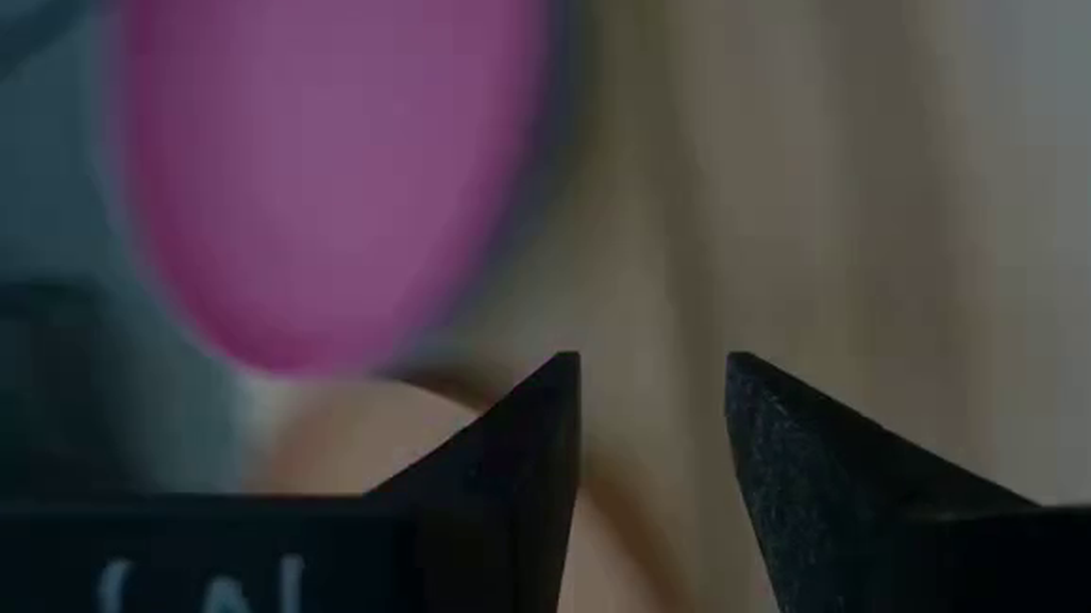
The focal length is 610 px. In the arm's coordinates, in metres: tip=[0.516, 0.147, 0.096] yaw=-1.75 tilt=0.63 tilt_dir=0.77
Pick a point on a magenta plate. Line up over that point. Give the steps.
Magenta plate: at (323, 142)
Going straight down, the gripper lands at: (796, 342)
Gap right in the image ≈ -0.140 m
Gap up in the image ≈ 0.066 m
Image right, in the arm's axes = (cos(yaw), sin(yaw)) = (cos(-1.75), sin(-1.75)) = (-0.178, -0.984)
Image up, in the arm's axes = (-sin(yaw), cos(yaw)) = (0.984, -0.178)
Move = gap right · image right + gap up · image up = -0.140 · (-0.178, -0.984) + 0.066 · (0.984, -0.178) = (0.090, 0.126) m
New position = tip + move = (0.516, 0.147) + (0.090, 0.126) = (0.606, 0.273) m
Distance to move = √(0.090² + 0.126²) = 0.155 m
Lined up to begin with (within 0.02 m)? 0.155 ≥ 0.02, so no
